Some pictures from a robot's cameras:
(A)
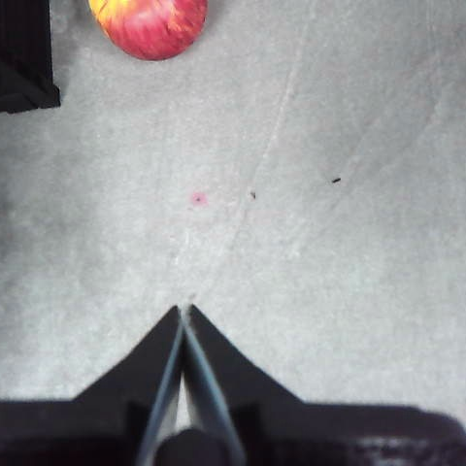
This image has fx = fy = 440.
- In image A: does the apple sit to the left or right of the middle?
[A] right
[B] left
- B
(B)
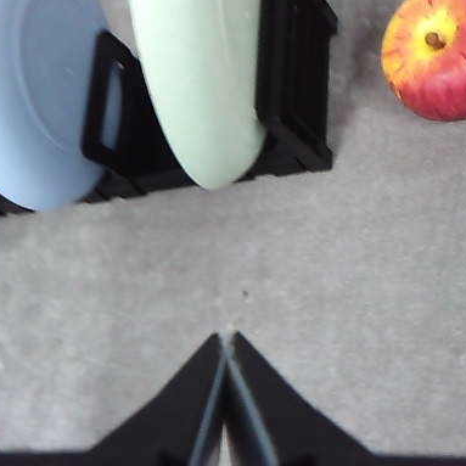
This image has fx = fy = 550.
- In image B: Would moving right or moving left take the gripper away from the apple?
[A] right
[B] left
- B
